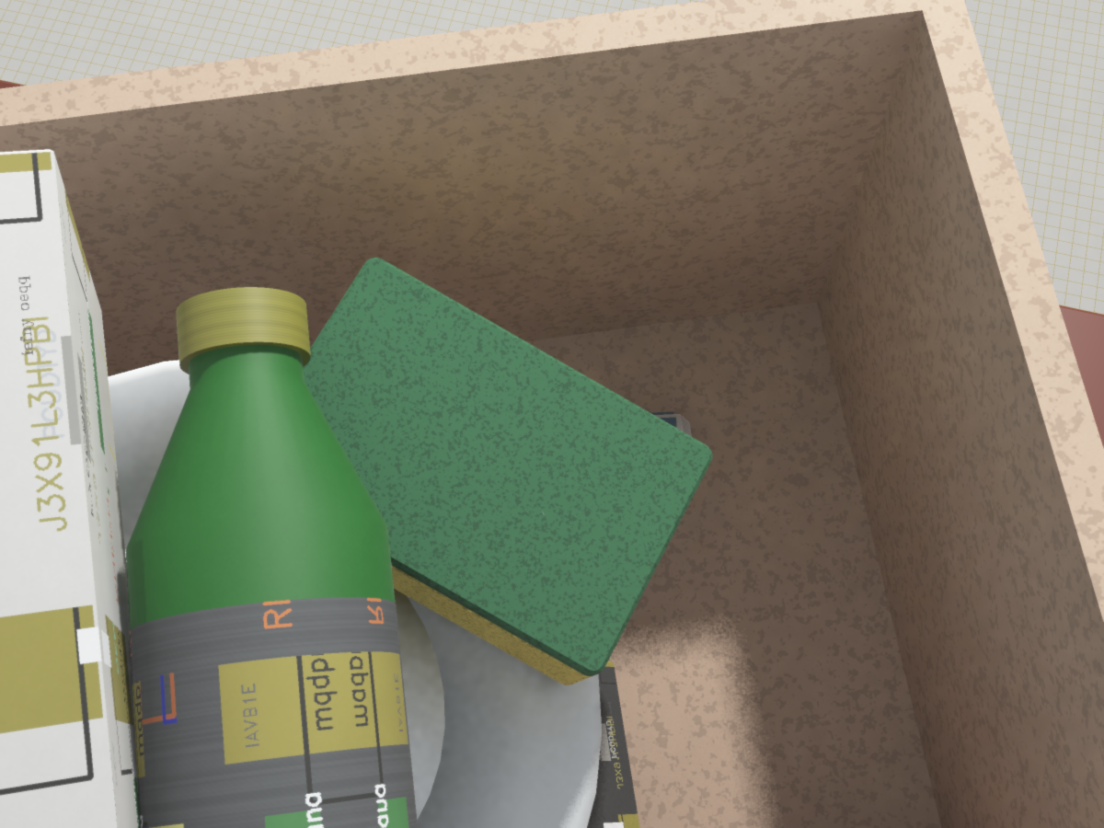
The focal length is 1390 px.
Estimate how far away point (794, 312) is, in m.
0.511
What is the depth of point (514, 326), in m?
0.495
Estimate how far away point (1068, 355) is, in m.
0.321
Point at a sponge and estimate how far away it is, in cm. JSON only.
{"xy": [500, 472], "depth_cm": 34.9}
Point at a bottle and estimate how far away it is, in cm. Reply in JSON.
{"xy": [262, 598], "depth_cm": 28.3}
